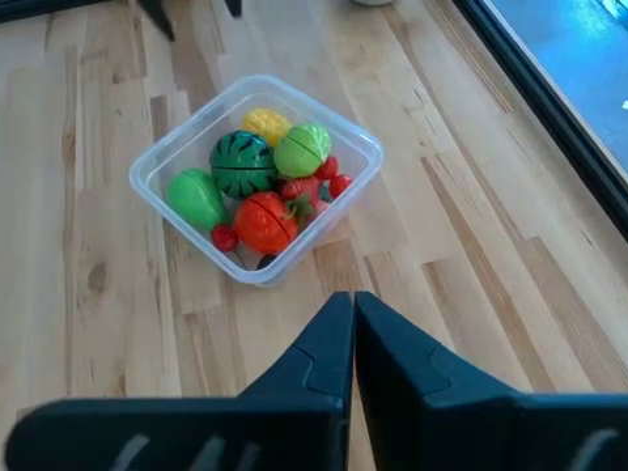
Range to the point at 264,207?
354mm.

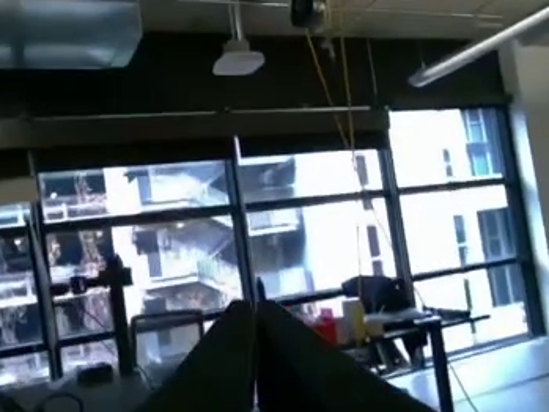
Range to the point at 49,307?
3254mm.

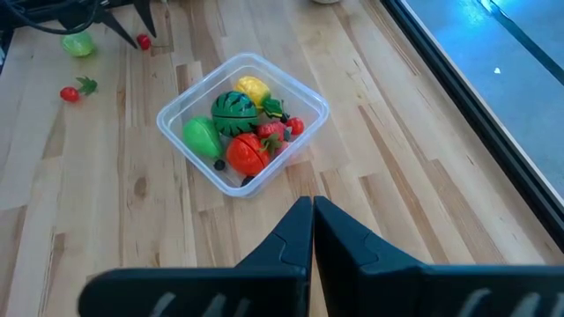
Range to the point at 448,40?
1576mm.

